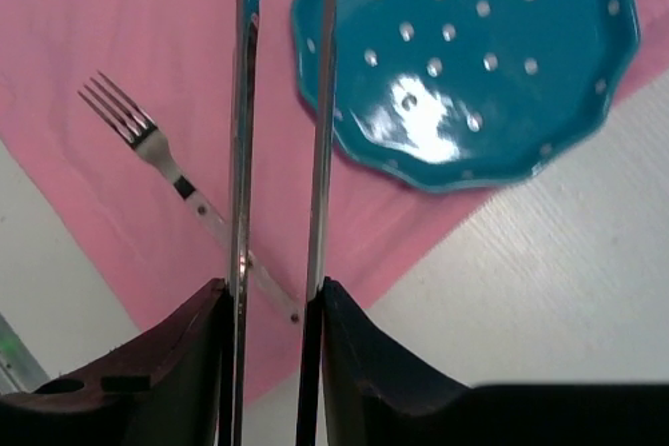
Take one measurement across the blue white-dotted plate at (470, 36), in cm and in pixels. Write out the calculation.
Physical size ~ 17.0 cm
Opposite edges: (338, 46), (637, 46)
Apparent size = 637 - 338 = 299 px
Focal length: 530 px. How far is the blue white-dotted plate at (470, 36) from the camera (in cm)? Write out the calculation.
Distance from the camera = focal length * physical size / apparent size = 530 * 17.0 / 299 = 30.1 cm
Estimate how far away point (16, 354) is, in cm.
37.6
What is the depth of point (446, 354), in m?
0.33
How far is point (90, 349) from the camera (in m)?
0.37
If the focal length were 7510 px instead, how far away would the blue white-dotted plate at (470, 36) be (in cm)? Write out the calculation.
Distance from the camera = focal length * physical size / apparent size = 7510 * 17.0 / 299 = 427.0 cm
